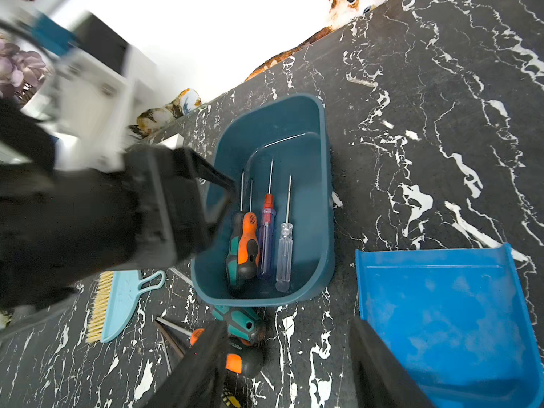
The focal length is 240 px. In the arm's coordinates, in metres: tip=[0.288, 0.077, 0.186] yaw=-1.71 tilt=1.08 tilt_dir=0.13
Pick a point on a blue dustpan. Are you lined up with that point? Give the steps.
Blue dustpan: at (448, 319)
Spot straight below the gripper: (372, 345)
Offset right in the picture: about 0.066 m
Offset up in the picture: about 0.017 m
Picture right, in the arm's axes = (cos(yaw), sin(yaw)) = (cos(-1.71), sin(-1.71)) = (-0.139, -0.990)
Picture up, in the arm's axes = (-sin(yaw), cos(yaw)) = (0.990, -0.139)
Move = offset right * picture right + offset up * picture up = 0.066 * (-0.139, -0.990) + 0.017 * (0.990, -0.139) = (0.008, -0.068) m
New position = tip + move = (0.288, 0.077) + (0.008, -0.068) = (0.296, 0.009) m
Distance to move = sqrt(0.008^2 + (-0.068)^2) = 0.068 m
Lined up (within 0.02 m)? 0.068 >= 0.02, so no
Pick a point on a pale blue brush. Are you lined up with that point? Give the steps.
Pale blue brush: at (116, 303)
Spot straight below the gripper: (372, 345)
Offset right in the picture: about -0.404 m
Offset up in the picture: about 0.058 m
Picture right, in the arm's axes = (cos(yaw), sin(yaw)) = (cos(-1.71), sin(-1.71)) = (-0.139, -0.990)
Picture up, in the arm's axes = (-sin(yaw), cos(yaw)) = (0.990, -0.139)
Move = offset right * picture right + offset up * picture up = -0.404 * (-0.139, -0.990) + 0.058 * (0.990, -0.139) = (0.114, 0.392) m
New position = tip + move = (0.288, 0.077) + (0.114, 0.392) = (0.402, 0.469) m
Distance to move = sqrt(0.114^2 + 0.392^2) = 0.408 m
Lined up (within 0.02 m)? 0.408 >= 0.02, so no
